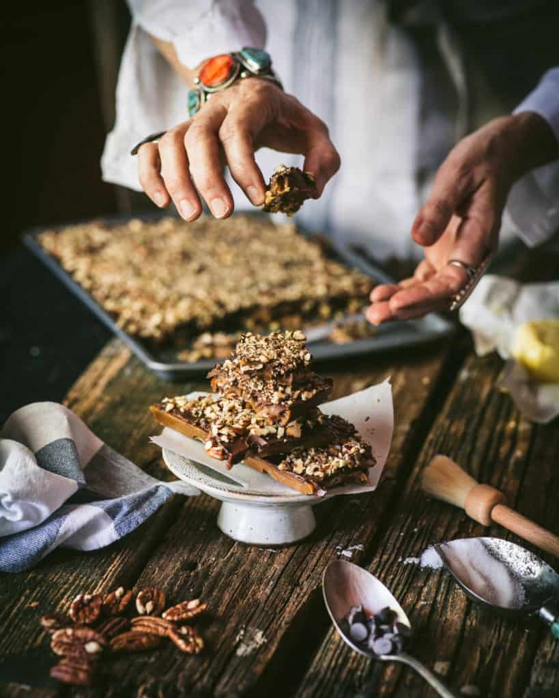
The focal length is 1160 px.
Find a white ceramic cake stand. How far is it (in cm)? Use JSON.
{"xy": [249, 501], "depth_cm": 70.4}
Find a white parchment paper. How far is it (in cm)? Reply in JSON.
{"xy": [350, 408], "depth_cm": 81.1}
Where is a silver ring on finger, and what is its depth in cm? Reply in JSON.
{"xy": [470, 281], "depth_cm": 90.8}
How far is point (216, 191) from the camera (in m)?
0.733
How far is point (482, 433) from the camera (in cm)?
88.9
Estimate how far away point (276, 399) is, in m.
0.721
